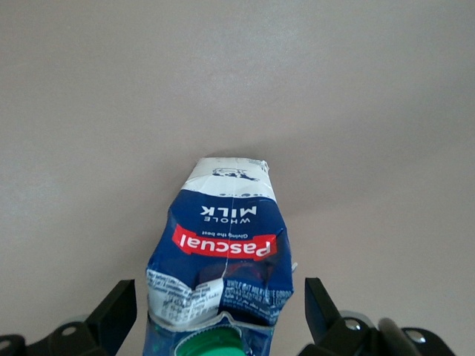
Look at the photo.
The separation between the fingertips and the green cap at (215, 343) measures 4.1 cm.
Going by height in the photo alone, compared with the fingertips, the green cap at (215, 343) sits lower.
